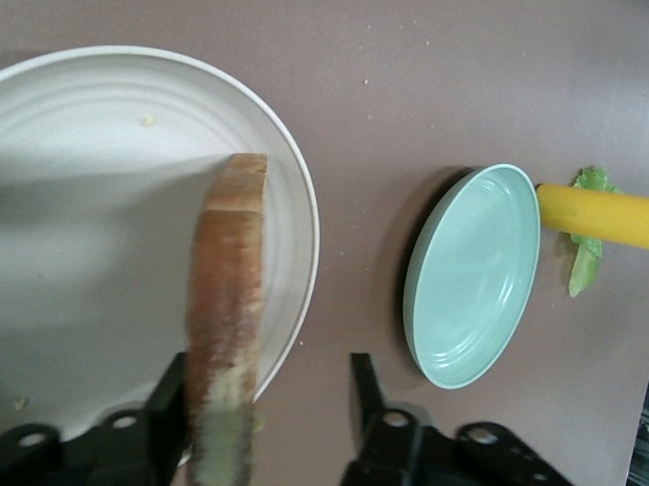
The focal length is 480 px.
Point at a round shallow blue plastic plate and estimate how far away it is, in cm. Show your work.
Pixel: (473, 266)
Edges: (434, 382), (507, 165)
Size in pixels = √((507 − 434)² + (382 − 165)²) = 229 px
True size ≈ 19.6 cm
Distance from the camera = focal length × true size / size in pixels = 480 × 19.6 / 229 = 41.1 cm
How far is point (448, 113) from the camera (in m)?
0.38
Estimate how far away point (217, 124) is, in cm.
23.4
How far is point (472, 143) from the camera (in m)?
0.41
